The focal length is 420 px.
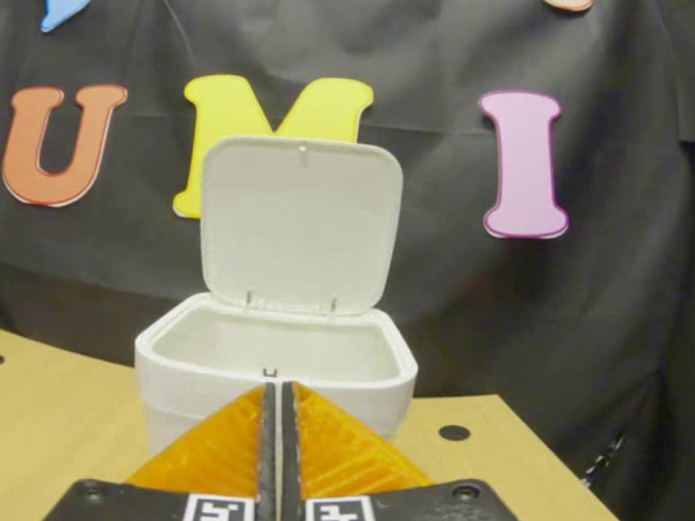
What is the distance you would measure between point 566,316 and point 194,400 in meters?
0.70

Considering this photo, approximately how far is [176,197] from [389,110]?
1.388ft

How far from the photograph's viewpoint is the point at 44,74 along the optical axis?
0.63 metres

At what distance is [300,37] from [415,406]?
0.81 m

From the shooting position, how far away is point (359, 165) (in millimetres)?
386

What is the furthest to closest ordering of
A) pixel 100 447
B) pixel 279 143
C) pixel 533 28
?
1. pixel 533 28
2. pixel 100 447
3. pixel 279 143

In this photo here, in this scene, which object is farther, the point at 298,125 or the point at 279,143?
the point at 298,125

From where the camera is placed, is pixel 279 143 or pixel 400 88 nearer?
pixel 279 143

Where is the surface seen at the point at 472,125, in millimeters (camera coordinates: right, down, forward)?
(229, -261, 669)

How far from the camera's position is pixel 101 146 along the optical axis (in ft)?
2.17

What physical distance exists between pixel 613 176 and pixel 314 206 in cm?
63.5

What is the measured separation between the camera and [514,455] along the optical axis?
54.1 cm

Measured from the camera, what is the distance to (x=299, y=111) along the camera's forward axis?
66.6 cm

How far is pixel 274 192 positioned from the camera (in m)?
0.39

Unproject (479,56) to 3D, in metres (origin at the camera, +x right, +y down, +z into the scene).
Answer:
(0.269, -0.424, 0.662)

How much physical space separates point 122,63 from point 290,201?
23.89 inches

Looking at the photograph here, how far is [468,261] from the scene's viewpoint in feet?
2.27

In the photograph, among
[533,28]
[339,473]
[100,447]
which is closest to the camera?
[339,473]

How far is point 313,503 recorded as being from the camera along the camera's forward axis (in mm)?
76

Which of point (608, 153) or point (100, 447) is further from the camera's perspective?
point (608, 153)

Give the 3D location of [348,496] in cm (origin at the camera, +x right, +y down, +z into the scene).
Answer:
(0.3, 6.7, 8.7)

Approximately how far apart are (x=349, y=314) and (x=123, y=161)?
0.56 metres

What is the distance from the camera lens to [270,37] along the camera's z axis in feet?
2.16
